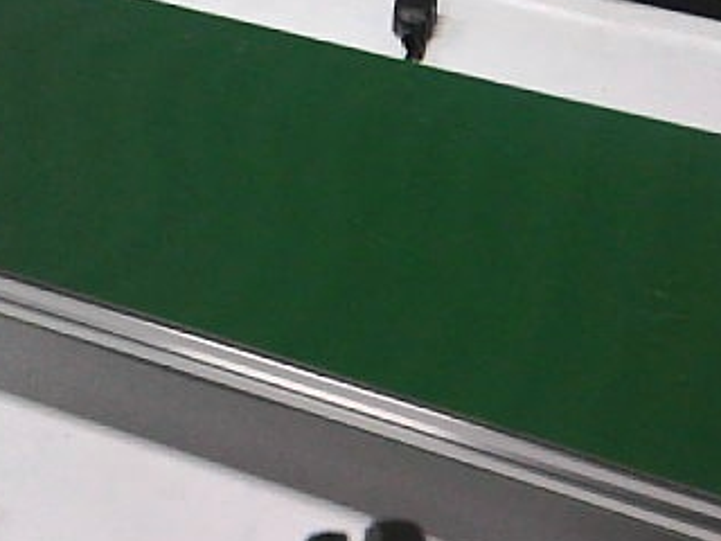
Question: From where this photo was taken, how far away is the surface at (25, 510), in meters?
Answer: 0.374 meters

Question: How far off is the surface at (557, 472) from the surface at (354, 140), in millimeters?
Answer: 143 millimeters

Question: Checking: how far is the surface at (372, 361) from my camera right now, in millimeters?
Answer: 327 millimeters

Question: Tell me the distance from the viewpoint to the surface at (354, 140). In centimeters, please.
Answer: 39.3 centimeters

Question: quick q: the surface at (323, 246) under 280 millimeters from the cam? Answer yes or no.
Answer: No

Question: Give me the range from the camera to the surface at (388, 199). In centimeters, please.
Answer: 37.3 centimeters

